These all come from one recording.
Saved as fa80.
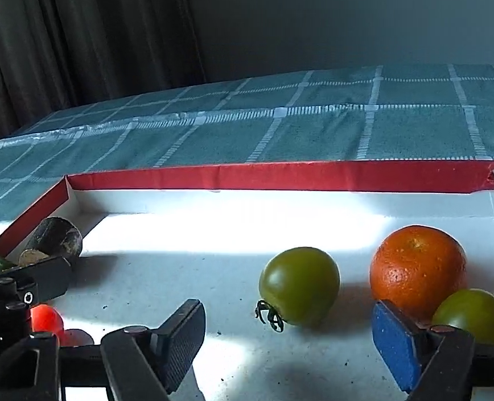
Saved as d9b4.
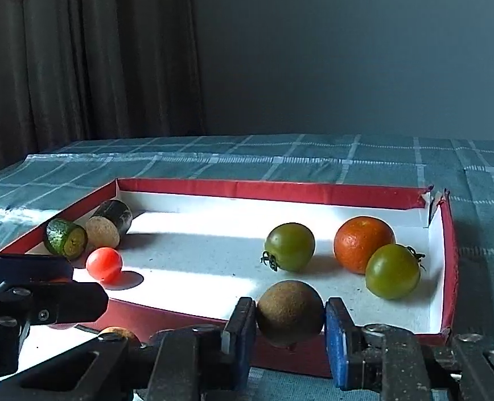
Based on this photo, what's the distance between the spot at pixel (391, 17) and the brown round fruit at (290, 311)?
about 112.1 centimetres
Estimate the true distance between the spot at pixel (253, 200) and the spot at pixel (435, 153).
about 31.3 centimetres
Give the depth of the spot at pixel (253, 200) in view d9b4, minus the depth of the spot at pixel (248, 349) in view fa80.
20.8 centimetres
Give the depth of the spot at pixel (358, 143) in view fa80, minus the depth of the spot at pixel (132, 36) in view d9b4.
-92.6 centimetres
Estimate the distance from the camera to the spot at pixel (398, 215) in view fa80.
about 23.7 centimetres
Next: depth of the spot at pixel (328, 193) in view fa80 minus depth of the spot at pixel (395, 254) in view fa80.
about 7.8 centimetres
